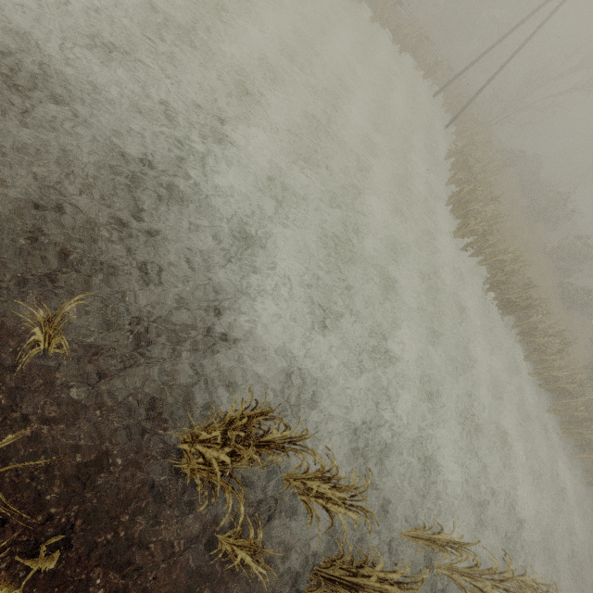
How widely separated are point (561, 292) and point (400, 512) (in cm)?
2902

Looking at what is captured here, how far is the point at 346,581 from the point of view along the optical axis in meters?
4.40

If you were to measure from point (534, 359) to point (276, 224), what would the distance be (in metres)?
14.9

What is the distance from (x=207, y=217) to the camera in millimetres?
6180

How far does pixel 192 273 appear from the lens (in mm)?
5480

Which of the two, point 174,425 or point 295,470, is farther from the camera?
point 295,470

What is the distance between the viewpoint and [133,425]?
406 centimetres

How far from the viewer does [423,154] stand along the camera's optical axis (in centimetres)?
1753

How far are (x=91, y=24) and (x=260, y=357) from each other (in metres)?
7.69

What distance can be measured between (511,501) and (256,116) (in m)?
14.4

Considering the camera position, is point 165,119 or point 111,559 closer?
point 111,559

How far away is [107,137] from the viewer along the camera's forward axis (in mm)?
5422

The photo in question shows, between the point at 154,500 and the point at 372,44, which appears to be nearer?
the point at 154,500

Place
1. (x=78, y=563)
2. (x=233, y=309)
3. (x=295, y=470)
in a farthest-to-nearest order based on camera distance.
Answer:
(x=233, y=309) > (x=295, y=470) > (x=78, y=563)

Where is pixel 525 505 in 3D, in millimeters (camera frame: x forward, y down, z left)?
(10000, 7047, -7734)

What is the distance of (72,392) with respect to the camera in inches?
149

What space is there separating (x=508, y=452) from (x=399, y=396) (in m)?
6.14

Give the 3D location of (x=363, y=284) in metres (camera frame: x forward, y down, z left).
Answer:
(8.94, -0.35, -2.02)

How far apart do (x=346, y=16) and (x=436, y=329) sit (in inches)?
810

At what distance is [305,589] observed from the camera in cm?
462

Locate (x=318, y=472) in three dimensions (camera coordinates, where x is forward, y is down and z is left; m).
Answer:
(4.40, 2.61, -0.32)

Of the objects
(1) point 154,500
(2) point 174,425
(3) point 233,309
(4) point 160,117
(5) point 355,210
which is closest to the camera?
(1) point 154,500

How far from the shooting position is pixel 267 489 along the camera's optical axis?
4883 millimetres
